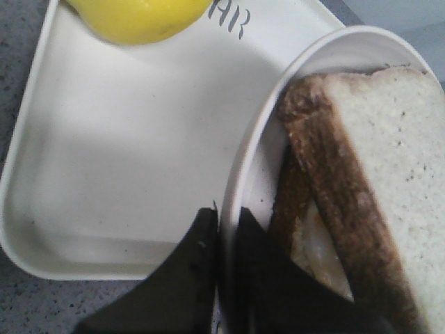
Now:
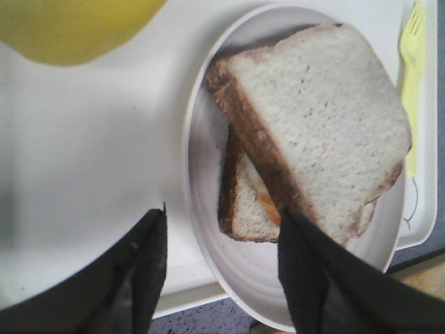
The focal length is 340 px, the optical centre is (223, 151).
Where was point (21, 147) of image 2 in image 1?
[57, 106]
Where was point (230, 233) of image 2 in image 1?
hidden
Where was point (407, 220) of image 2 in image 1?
hidden
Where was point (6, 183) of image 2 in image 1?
[39, 131]
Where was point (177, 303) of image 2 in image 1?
hidden
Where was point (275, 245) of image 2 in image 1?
hidden
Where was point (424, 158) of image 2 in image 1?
hidden
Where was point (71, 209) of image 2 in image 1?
[84, 168]
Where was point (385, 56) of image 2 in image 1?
hidden
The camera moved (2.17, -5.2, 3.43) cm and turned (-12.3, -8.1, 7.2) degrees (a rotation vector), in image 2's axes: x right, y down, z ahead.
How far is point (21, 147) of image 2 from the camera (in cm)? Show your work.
In image 1: (57, 106)
Lens distortion: small
With the camera's turn undone = (57, 106) rotated by (12.3, 8.1, -7.2) degrees = (98, 52)
Parallax in y = 52 - 147 = -95 px
Pixels from centre = 52 - 151 = -99 px
Depth = (focal length · move down - pixels from centre · move ahead) / parallax = (340 · (-5.2) - (-99) · 3.43) / (-95) = (-1768 - (-339.57)) / (-95) = -1428.43 / (-95) = 15.0 cm
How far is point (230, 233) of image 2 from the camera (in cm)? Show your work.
In image 1: hidden, so can't triangulate
Depth ≈ 18.8 cm
